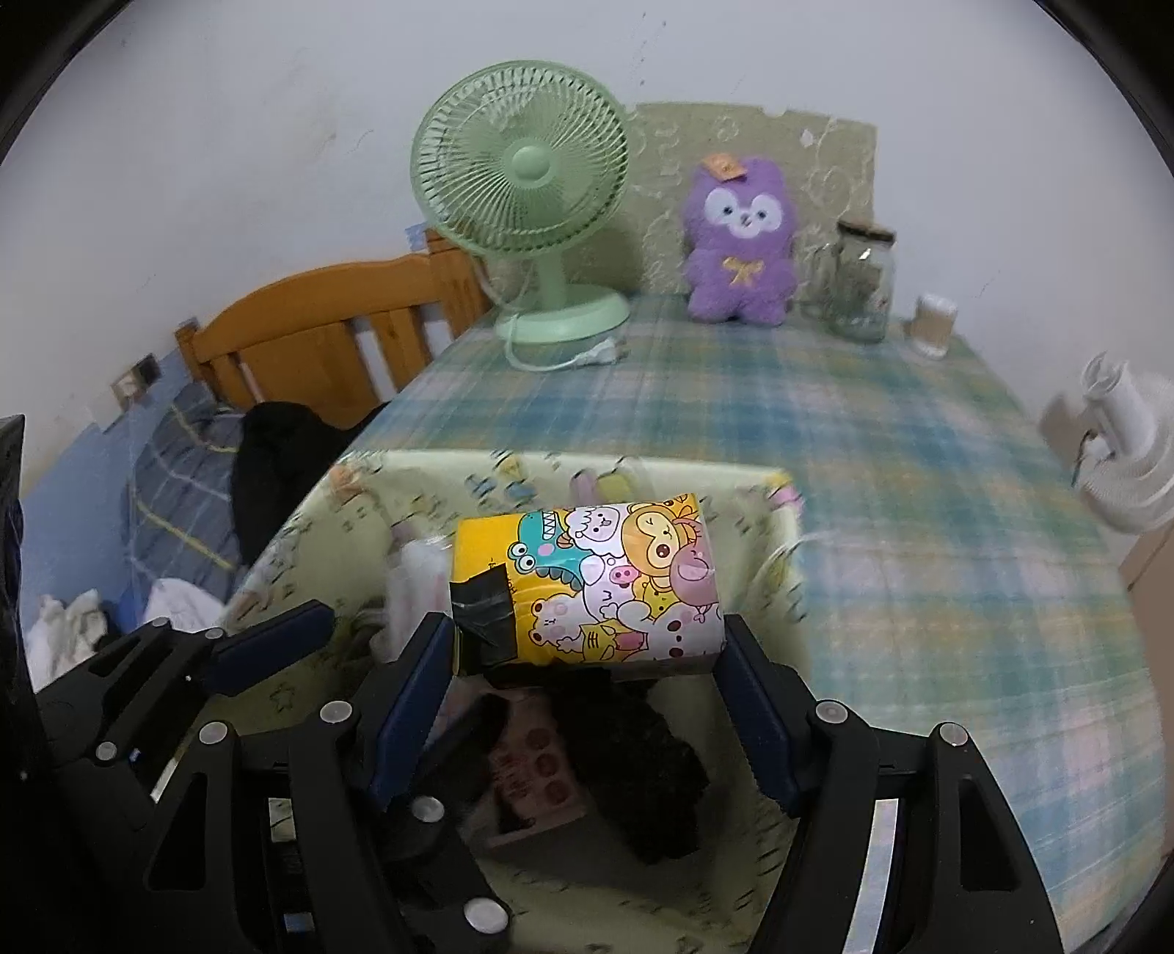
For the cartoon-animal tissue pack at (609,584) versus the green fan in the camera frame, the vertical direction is down.
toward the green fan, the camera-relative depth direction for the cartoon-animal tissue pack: farther
